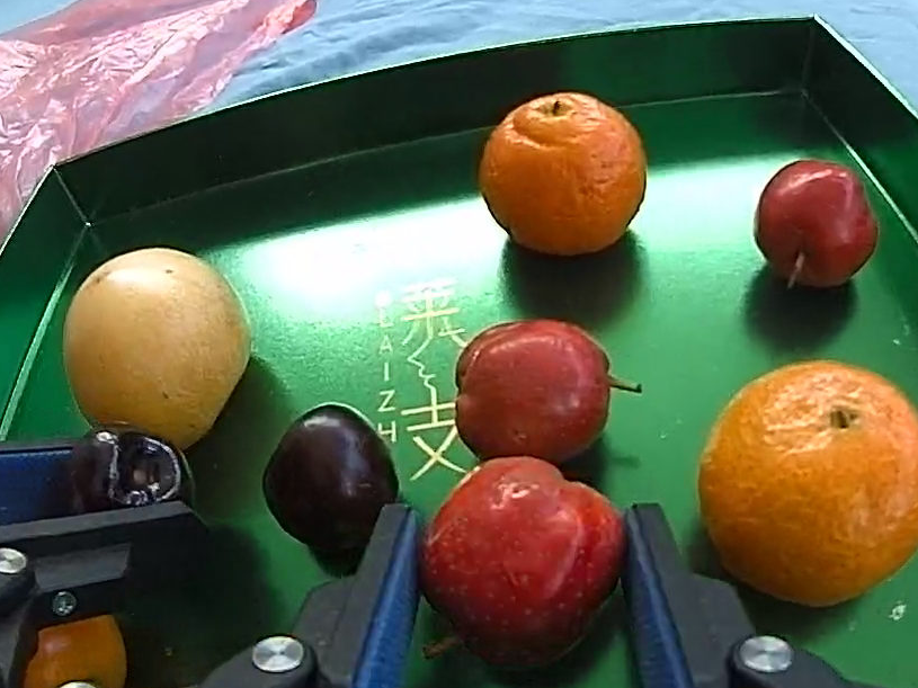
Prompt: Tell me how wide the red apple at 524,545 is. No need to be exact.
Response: 30mm.

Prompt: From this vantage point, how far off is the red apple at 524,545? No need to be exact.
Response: 103mm.

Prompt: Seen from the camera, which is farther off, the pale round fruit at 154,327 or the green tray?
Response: The green tray.

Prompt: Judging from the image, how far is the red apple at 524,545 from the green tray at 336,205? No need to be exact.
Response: 151mm.

